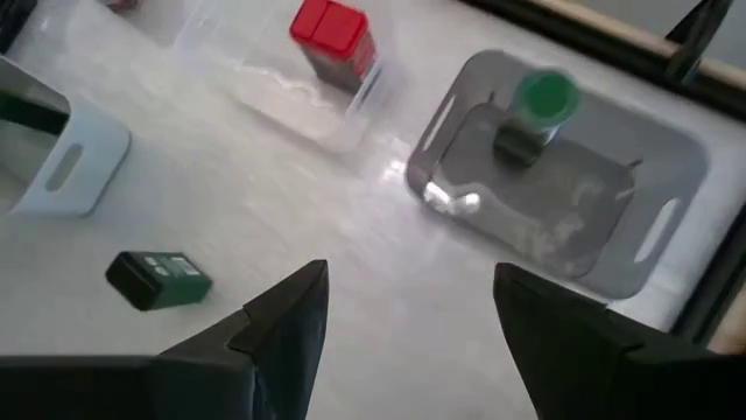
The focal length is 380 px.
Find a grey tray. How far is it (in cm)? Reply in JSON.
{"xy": [586, 210], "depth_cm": 35.5}
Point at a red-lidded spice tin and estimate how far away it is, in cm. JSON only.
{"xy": [330, 30], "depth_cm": 32.7}
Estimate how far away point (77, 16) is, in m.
0.501
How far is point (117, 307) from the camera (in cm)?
43.2
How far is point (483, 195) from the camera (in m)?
0.373
